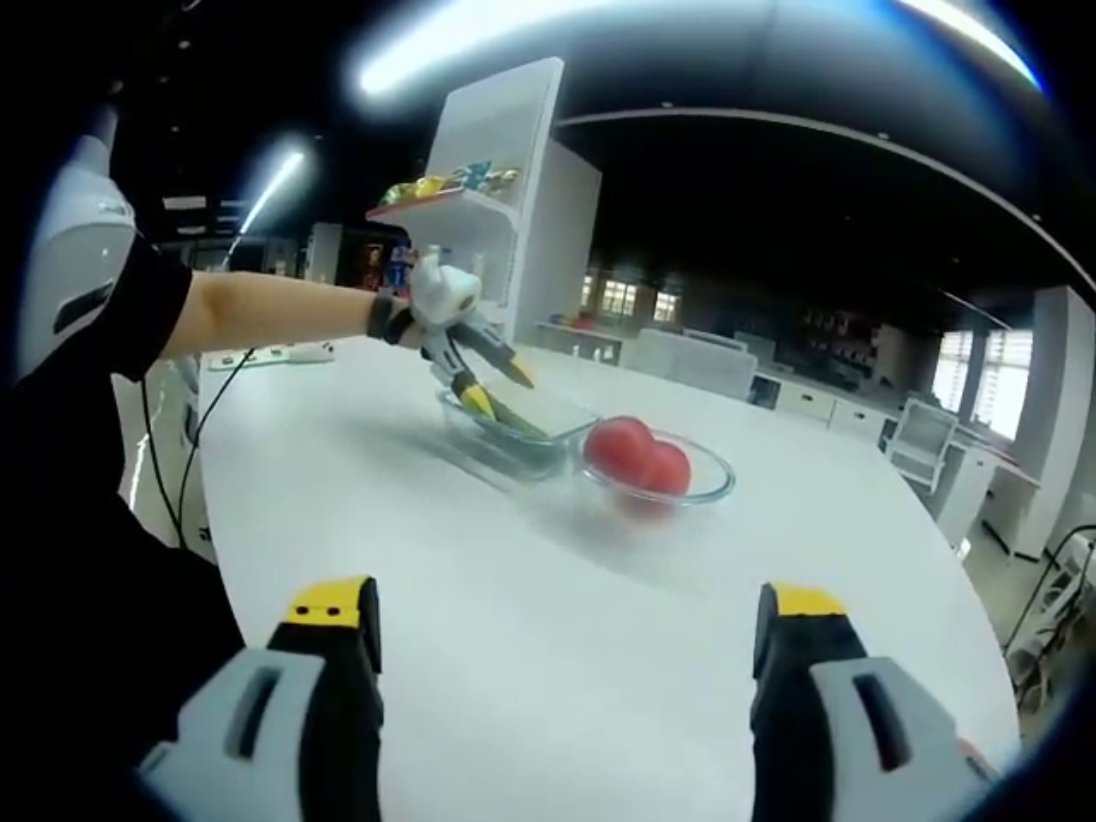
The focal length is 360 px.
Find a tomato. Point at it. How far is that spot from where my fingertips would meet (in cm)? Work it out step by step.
Where the fingertips would meet: pixel (597, 558), depth ≈ 12.8 cm
Tomato: pixel (619, 446), depth ≈ 29.9 cm
Forward = object depth − fingertip depth = 29.9 − 12.8 = 17.1 cm
Right of the fingertips ≈ 3.2 cm
Down from the fingertips ≈ -2.6 cm
Distance = √(forward² + right² + down²) = √(17.1² + 3.2² + (-2.6)²) = 17.6 cm
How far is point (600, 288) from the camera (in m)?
4.038
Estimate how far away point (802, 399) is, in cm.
202.6
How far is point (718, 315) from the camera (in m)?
3.576
